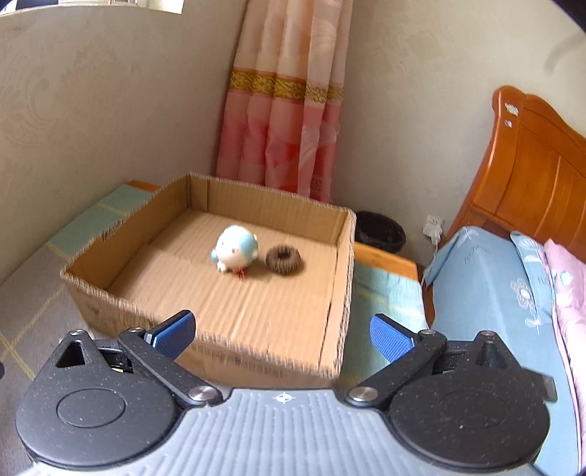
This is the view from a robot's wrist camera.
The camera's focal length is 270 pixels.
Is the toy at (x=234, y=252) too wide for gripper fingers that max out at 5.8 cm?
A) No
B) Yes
A
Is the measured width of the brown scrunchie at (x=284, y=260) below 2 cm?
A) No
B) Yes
A
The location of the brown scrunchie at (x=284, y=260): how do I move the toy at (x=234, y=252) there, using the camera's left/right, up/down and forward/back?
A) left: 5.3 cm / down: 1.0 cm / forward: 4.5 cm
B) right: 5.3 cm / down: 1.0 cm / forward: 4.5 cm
B
